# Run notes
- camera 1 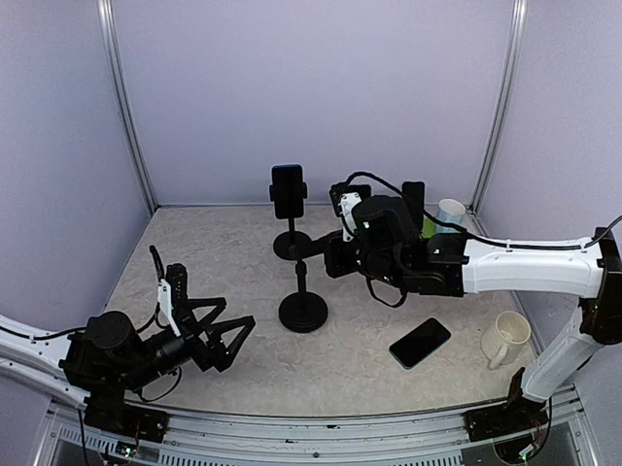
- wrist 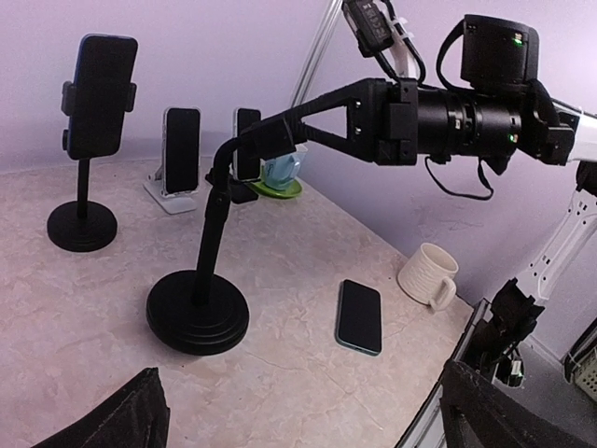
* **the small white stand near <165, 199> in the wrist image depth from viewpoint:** 55.9 cm
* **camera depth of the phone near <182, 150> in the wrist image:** 53.2 cm
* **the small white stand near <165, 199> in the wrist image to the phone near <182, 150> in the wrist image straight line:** 9.4 cm
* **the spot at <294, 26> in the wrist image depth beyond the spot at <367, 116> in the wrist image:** 54.5 cm
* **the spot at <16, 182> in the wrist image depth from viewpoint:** 43.0 cm
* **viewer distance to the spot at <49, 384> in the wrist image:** 22.9 cm
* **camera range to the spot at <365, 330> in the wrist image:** 46.6 cm
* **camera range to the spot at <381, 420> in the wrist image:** 34.3 cm
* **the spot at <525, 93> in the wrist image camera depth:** 21.7 cm
